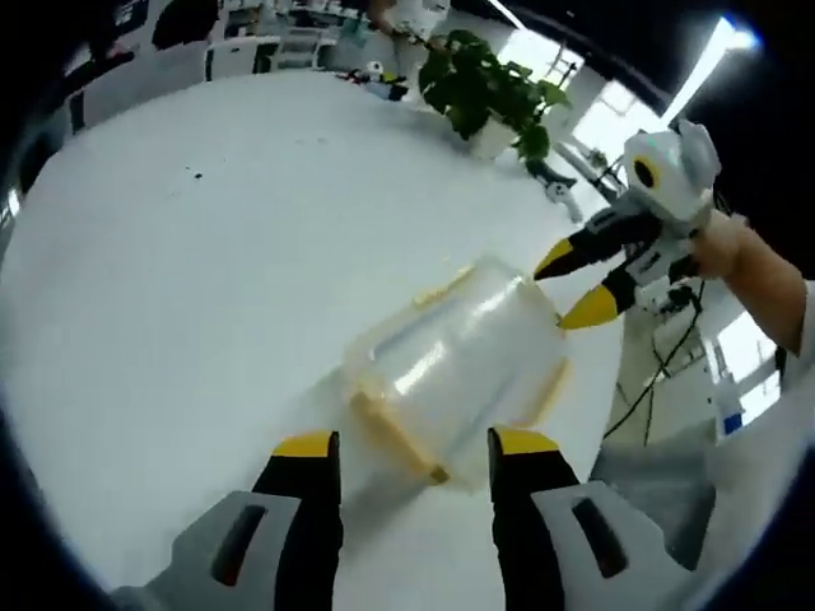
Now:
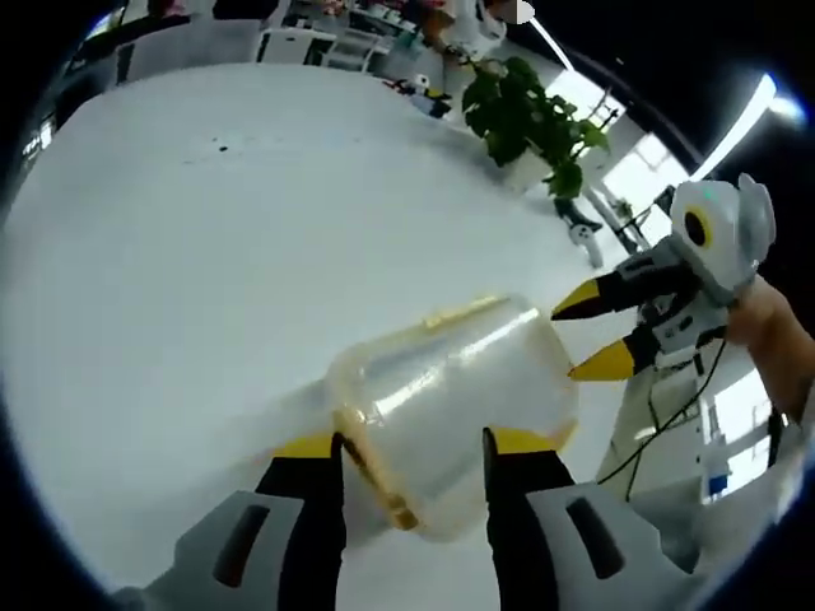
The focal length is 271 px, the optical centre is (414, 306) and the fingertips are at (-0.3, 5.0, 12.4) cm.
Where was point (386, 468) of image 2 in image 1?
[411, 435]
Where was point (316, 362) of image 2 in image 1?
[327, 353]
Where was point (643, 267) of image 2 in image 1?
[610, 220]
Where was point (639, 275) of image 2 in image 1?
[608, 227]
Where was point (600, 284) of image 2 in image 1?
[572, 241]
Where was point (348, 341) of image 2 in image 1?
[353, 329]
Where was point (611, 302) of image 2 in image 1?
[586, 255]
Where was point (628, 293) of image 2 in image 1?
[600, 245]
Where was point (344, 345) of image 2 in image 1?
[351, 333]
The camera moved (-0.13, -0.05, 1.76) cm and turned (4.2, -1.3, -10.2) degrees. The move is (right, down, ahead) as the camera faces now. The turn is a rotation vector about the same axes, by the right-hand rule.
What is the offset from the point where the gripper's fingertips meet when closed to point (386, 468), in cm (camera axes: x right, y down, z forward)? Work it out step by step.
Same point in image 1: (411, 435)
Lens distortion: too large to triangulate
Depth ≈ 9.5 cm
Right of the camera ≈ -1.1 cm
Down from the camera ≈ 6.6 cm
From the fingertips = (right, down, depth) − fingertips = (-1.1, 6.6, 9.5) − (-0.3, 5.0, 12.4) = (-0.8, 1.6, -2.9) cm
Is that point where the fingertips would close? maybe
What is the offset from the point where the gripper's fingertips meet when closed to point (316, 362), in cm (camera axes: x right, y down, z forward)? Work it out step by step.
Same point in image 1: (327, 353)
Lens distortion: small
Corrected for the turn = (327, 353) rotated by (-4.2, 1.3, 10.2) degrees = (324, 357)
Shift in x = 324 − 316 = 8 px, too small to triangulate
Depth ≈ 17.8 cm
Right of the camera ≈ -6.9 cm
Down from the camera ≈ 3.9 cm
From the fingertips = (right, down, depth) − fingertips = (-6.9, 3.9, 17.8) − (-0.3, 5.0, 12.4) = (-6.6, -1.1, 5.4) cm
Is that point where the fingertips would close? no
